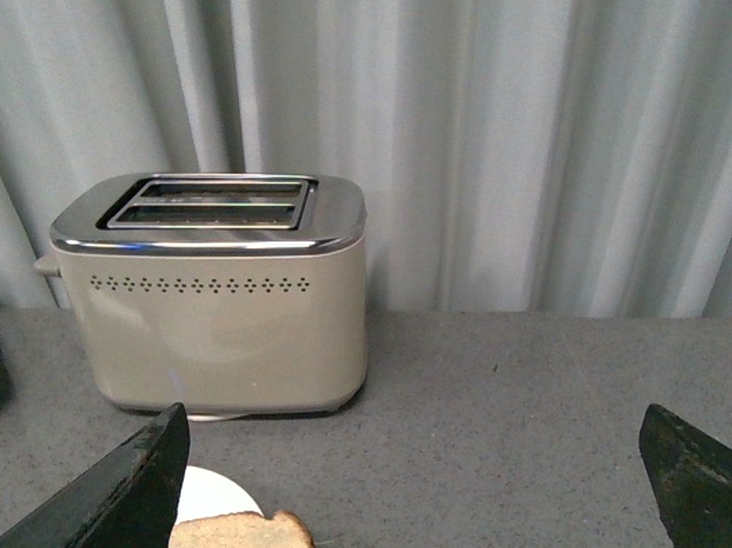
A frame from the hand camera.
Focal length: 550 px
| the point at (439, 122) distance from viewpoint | 59.1 cm |
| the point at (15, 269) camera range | 63.3 cm |
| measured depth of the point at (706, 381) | 54.4 cm |
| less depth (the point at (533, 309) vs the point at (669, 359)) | the point at (669, 359) |
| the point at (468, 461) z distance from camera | 45.1 cm |
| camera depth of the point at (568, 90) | 54.6 cm |
